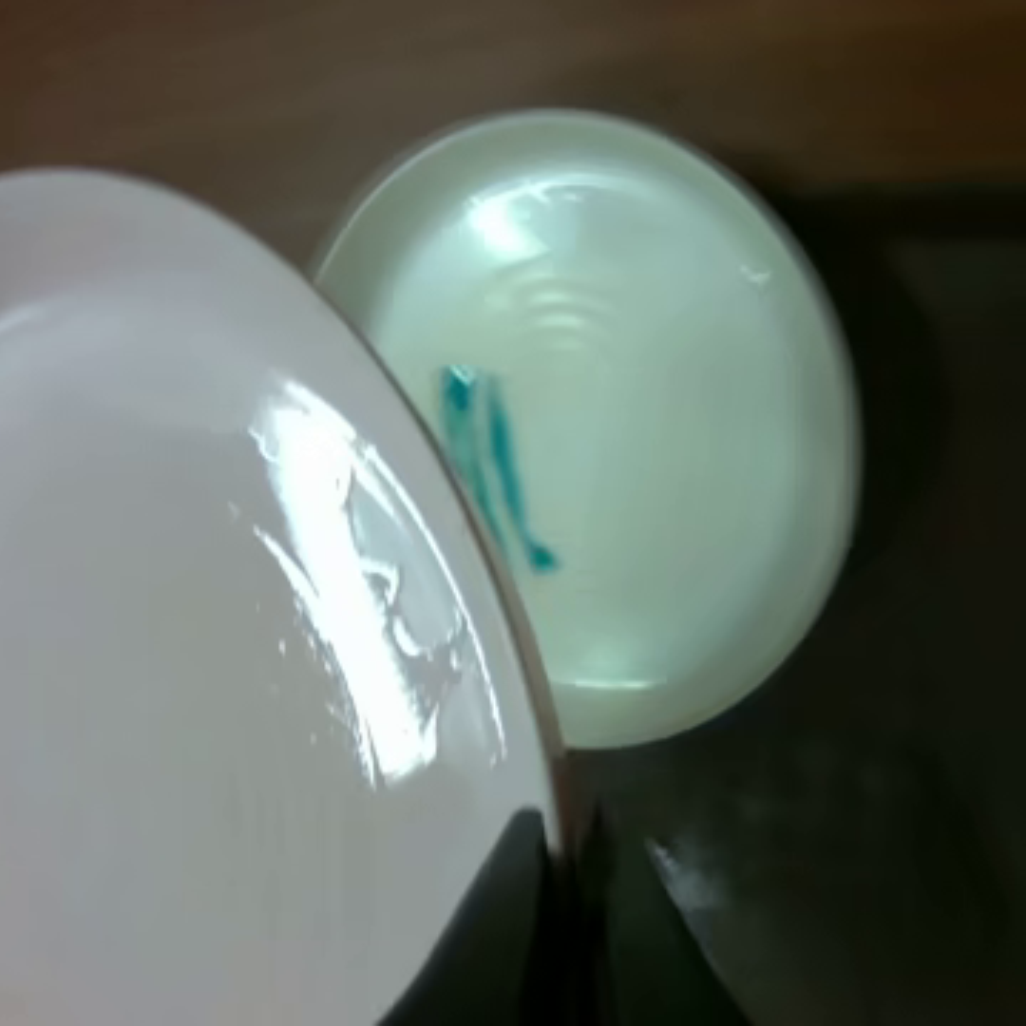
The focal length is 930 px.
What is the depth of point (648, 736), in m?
0.284
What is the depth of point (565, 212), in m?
0.275
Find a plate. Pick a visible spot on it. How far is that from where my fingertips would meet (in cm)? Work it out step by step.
Where the fingertips would meet: pixel (565, 849), depth ≈ 9.5 cm
Plate: pixel (571, 283), depth ≈ 27.5 cm
Ahead = object depth - fingertip depth = 27.5 - 9.5 = 18.0 cm
Right of the fingertips ≈ 0.1 cm
Down from the fingertips ≈ -10.2 cm
Total distance = √(ahead² + right² + down²) = √(18.0² + 0.1² + (-10.2)²) = 20.7 cm
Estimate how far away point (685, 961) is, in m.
0.063
